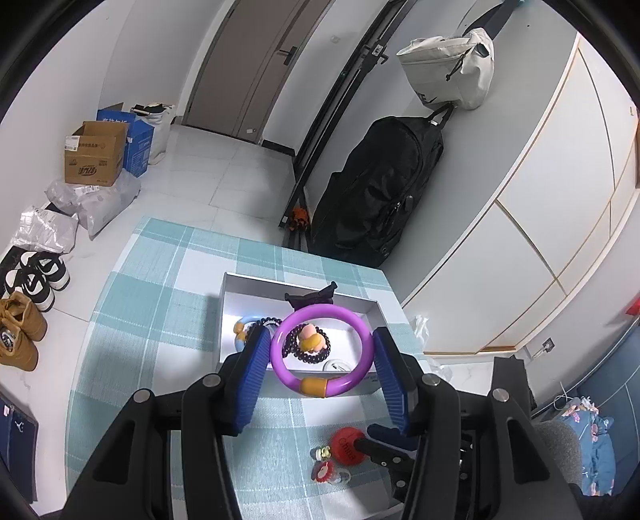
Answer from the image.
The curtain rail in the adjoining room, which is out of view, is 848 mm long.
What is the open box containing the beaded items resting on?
The checked cloth on the table.
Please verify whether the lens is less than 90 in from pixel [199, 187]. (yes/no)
yes
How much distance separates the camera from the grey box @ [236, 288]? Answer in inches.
9.2 in
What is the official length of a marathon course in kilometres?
A marathon course is officially 42.195 kilometres long.
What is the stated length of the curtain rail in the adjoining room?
848 mm.
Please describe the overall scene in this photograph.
The photograph shows an indoor space with a pale tiled floor and a table covered by a checked cloth, on which an open box of small items stands. A black gripper with blue pads holds a purple ring above the box. Shoes, cardboard boxes and plastic bags lie along the left wall, while bags hang on the right near a door.
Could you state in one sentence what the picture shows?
The picture shows a gripper holding a purple ring over an open box on a cloth-covered table in a room with shoes, boxes and hanging bags.
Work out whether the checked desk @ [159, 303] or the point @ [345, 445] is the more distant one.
the checked desk
